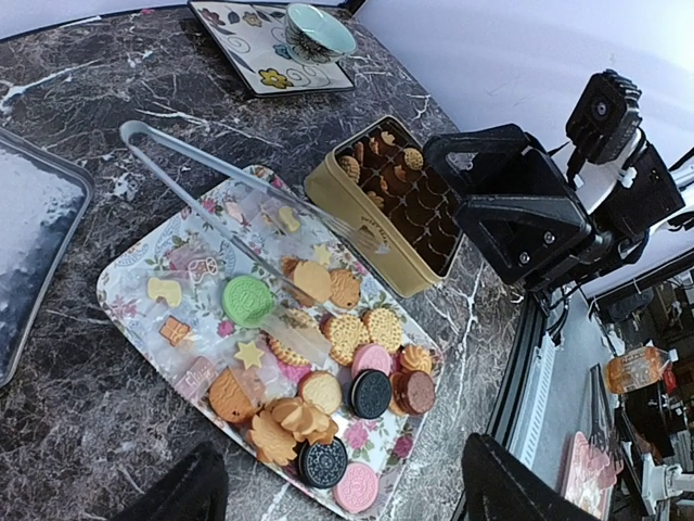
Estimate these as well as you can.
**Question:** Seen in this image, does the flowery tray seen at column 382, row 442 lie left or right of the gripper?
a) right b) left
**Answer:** a

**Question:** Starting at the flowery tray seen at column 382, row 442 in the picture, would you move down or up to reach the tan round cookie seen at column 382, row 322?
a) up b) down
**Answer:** a

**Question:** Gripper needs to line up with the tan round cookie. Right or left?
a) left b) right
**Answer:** b

